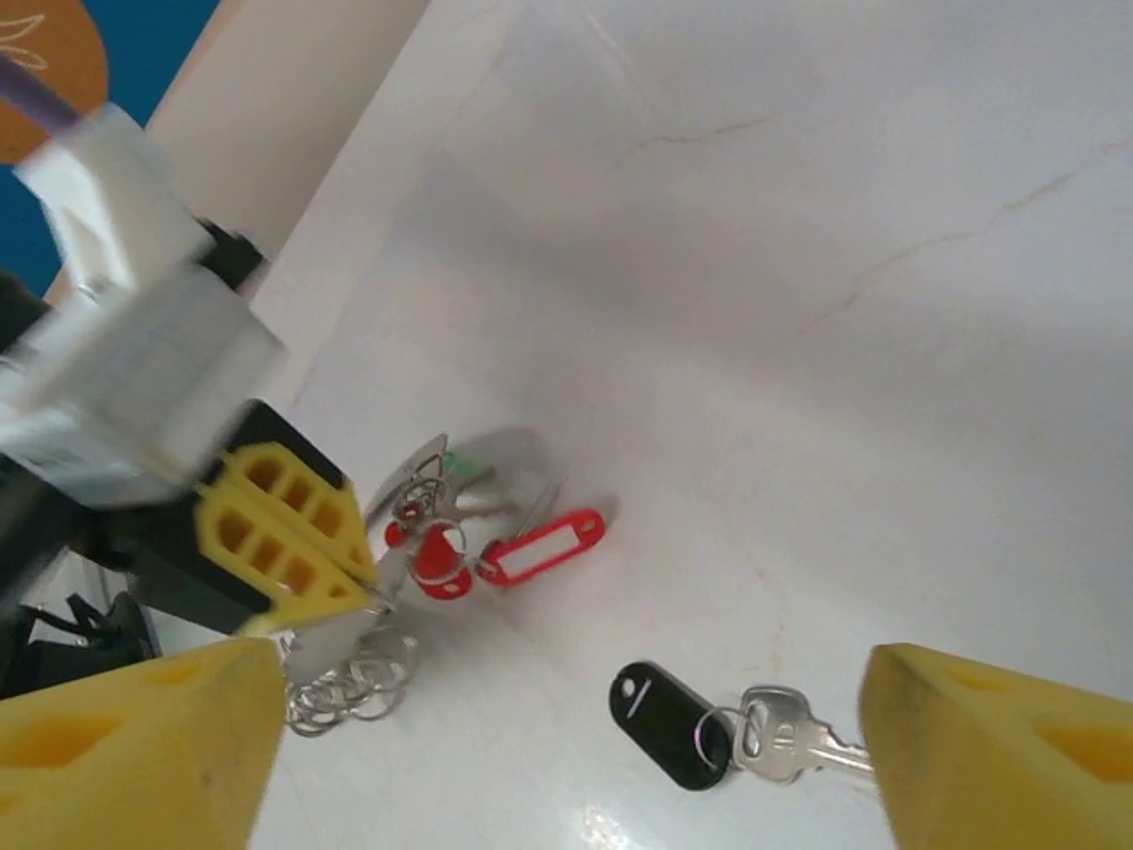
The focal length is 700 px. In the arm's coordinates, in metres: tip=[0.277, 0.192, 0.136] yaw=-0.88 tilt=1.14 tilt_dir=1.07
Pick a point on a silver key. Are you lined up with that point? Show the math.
Silver key: pixel (797, 742)
Where the gripper would land if lowered straight down: (875, 751)
Gap right in the image ≈ -0.019 m
Gap up in the image ≈ 0.003 m
Image right, in the arm's axes = (cos(yaw), sin(yaw)) = (cos(-0.88), sin(-0.88)) = (0.637, -0.771)
Image up, in the arm's axes = (-sin(yaw), cos(yaw)) = (0.771, 0.637)
Move = gap right × image right + gap up × image up = -0.019 × (0.637, -0.771) + 0.003 × (0.771, 0.637) = (-0.010, 0.017) m
New position = tip + move = (0.277, 0.192) + (-0.010, 0.017) = (0.267, 0.209) m
Distance to move = √((-0.010)² + 0.017²) = 0.01972 m
Lined up (within 0.02 m)? 0.01972 < 0.02, so yes
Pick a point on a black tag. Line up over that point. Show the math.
Black tag: pixel (655, 709)
Where the gripper would land if lowered straight down: (875, 751)
Gap right in the image ≈ -0.063 m
Gap up in the image ≈ 0.016 m
Image right, in the arm's axes = (cos(yaw), sin(yaw)) = (cos(-0.88), sin(-0.88)) = (0.637, -0.771)
Image up, in the arm's axes = (-sin(yaw), cos(yaw)) = (0.771, 0.637)
Move = gap right × image right + gap up × image up = -0.063 × (0.637, -0.771) + 0.016 × (0.771, 0.637) = (-0.028, 0.059) m
New position = tip + move = (0.277, 0.192) + (-0.028, 0.059) = (0.249, 0.251) m
Distance to move = √((-0.028)² + 0.059²) = 0.065 m
Lined up to begin with (within 0.02 m)? 0.065 ≥ 0.02, so no
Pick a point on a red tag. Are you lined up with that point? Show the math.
Red tag: pixel (508, 562)
Where the gripper would land if lowered straight down: (875, 751)
Gap right in the image ≈ -0.116 m
Gap up in the image ≈ 0.071 m
Image right, in the arm's axes = (cos(yaw), sin(yaw)) = (cos(-0.88), sin(-0.88)) = (0.637, -0.771)
Image up, in the arm's axes = (-sin(yaw), cos(yaw)) = (0.771, 0.637)
Move = gap right × image right + gap up × image up = -0.116 × (0.637, -0.771) + 0.071 × (0.771, 0.637) = (-0.019, 0.135) m
New position = tip + move = (0.277, 0.192) + (-0.019, 0.135) = (0.258, 0.327) m
Distance to move = √((-0.019)² + 0.135²) = 0.136 m
Lined up (within 0.02 m)? 0.136 ≥ 0.02, so no
